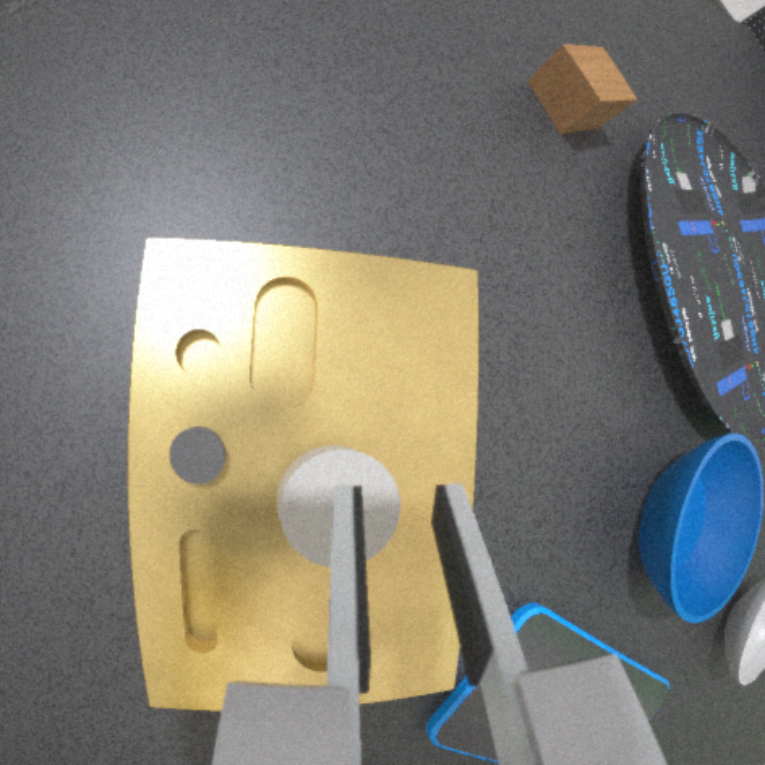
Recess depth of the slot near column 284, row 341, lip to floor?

0.005 meters

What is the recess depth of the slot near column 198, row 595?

0.008 meters

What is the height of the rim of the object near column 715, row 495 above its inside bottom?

0.031 meters

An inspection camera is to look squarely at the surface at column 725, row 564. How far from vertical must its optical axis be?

68 deg

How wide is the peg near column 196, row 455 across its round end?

0.016 meters

